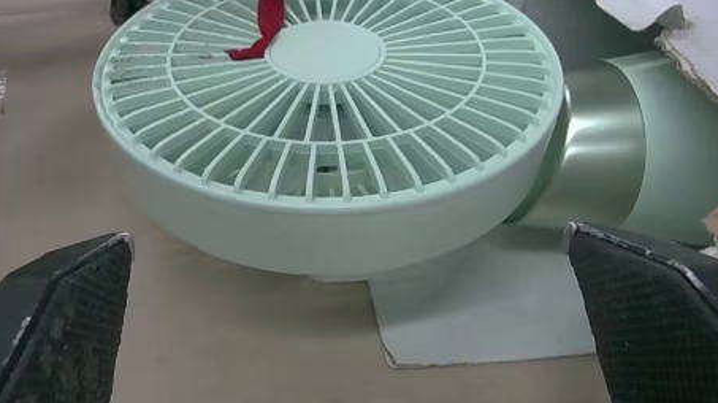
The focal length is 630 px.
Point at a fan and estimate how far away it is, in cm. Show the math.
Location: (360, 149)
Edge pixels: (102, 120), (555, 120)
Span in the image = 555 - 102 = 453 px
Physical span ≈ 12.1 cm
Depth = focal length * physical span / span in the image = 630 * 12.1 / 453 = 16.8 cm
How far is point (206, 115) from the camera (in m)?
0.171
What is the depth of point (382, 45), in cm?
19.7
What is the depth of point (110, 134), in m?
0.166
